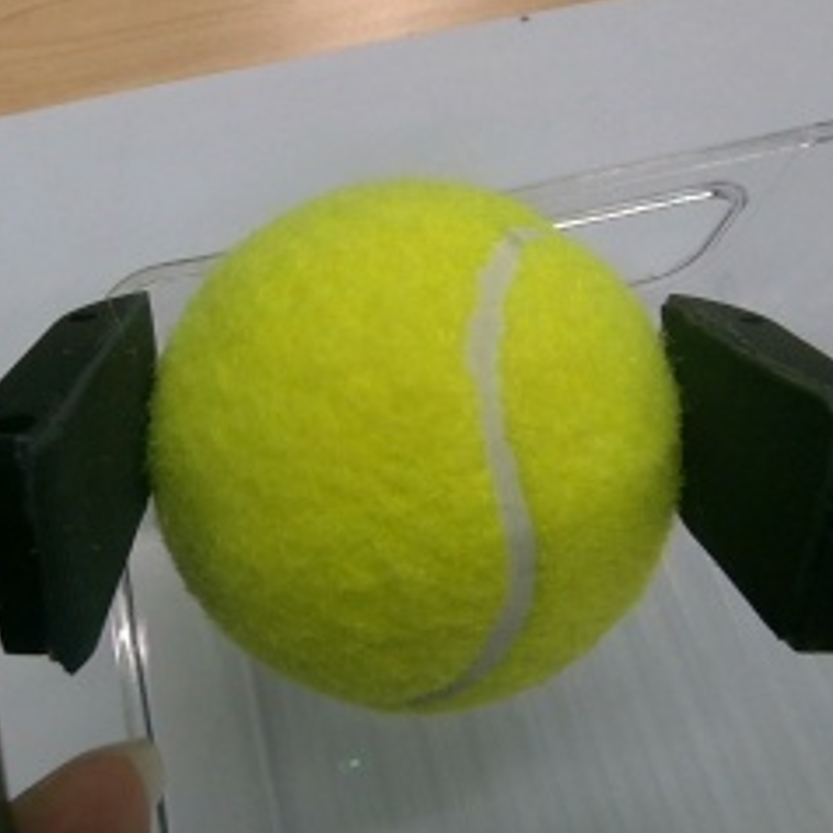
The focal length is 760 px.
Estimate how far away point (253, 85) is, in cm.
24.6
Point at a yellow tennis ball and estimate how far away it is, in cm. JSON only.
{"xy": [414, 446], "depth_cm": 8.2}
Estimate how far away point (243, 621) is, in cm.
9.4
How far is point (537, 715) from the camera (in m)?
0.164
